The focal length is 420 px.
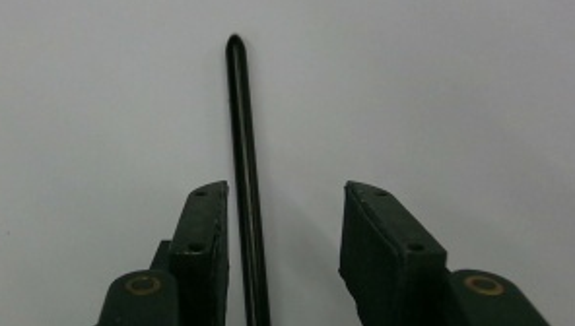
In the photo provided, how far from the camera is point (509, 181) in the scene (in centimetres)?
14.7

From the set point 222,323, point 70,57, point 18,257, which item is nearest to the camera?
point 222,323

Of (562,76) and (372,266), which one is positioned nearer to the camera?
(372,266)

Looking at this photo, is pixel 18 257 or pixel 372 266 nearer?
pixel 372 266

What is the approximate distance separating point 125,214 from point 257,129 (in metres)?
0.053

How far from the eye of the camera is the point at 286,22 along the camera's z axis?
0.159m

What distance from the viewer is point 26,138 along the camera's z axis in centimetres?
13.8

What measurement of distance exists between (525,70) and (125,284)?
0.504 feet

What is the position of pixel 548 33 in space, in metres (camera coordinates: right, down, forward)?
(0.094, -0.046, 0.165)

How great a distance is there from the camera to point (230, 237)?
13.5 cm

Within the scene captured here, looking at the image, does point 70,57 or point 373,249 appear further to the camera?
point 70,57

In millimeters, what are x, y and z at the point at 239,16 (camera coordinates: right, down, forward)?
(-18, -54, 158)

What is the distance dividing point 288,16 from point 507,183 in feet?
0.314

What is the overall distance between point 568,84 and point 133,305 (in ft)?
0.536

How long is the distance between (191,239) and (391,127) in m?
0.095

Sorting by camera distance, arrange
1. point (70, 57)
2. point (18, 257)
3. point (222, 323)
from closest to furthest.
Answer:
point (222, 323) < point (18, 257) < point (70, 57)

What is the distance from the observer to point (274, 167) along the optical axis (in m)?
0.142

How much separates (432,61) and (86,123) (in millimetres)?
124

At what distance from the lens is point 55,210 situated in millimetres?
132

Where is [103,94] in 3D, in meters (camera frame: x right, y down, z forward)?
(-0.065, -0.024, 0.145)

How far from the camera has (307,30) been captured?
0.158 metres

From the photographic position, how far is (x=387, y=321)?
0.078 meters

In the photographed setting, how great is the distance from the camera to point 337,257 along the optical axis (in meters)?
0.135
